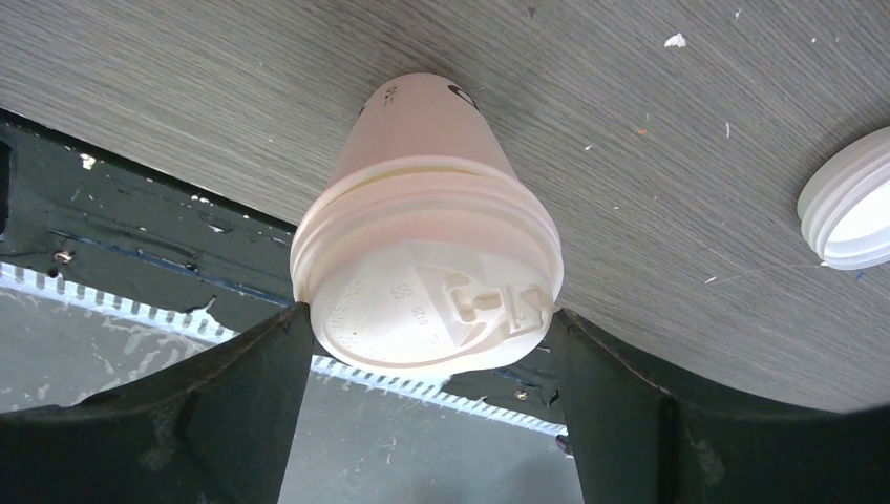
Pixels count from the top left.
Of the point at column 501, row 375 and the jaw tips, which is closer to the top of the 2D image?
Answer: the jaw tips
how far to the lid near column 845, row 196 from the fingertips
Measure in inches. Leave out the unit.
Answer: 9.8
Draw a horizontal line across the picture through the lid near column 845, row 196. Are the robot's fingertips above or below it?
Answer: below
